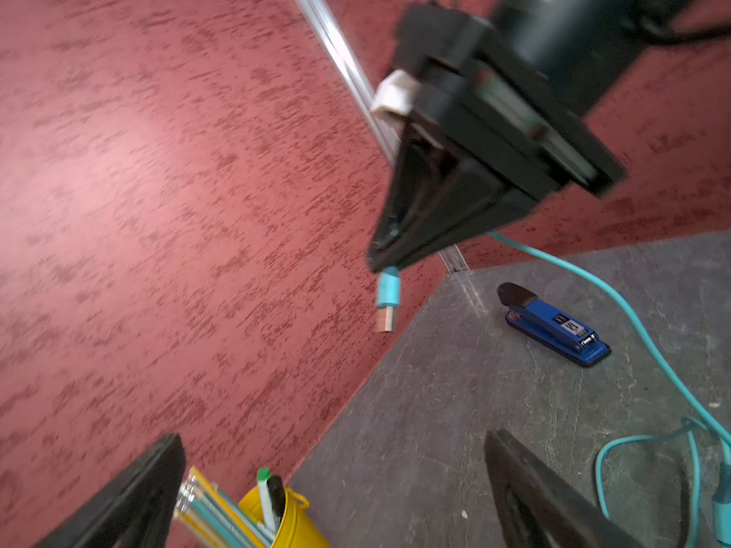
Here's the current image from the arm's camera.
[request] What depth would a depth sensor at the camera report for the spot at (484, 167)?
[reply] 11.6 cm
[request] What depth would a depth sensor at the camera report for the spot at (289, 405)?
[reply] 53.4 cm
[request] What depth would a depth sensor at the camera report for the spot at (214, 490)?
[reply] 29.8 cm
